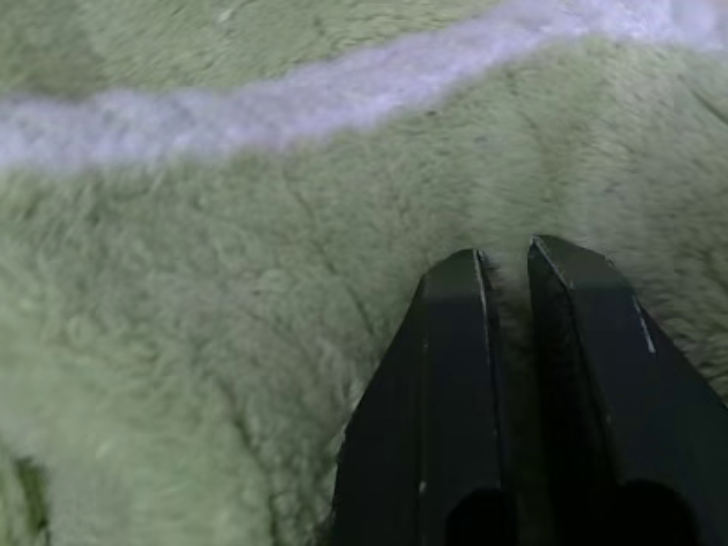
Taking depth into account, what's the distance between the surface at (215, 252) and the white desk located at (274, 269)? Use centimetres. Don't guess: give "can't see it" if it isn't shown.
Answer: can't see it
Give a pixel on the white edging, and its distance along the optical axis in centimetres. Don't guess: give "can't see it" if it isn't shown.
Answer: (318, 96), 10.0 centimetres
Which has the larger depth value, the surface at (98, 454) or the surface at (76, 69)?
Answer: The surface at (76, 69).
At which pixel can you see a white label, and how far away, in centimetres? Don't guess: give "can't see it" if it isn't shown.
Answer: can't see it
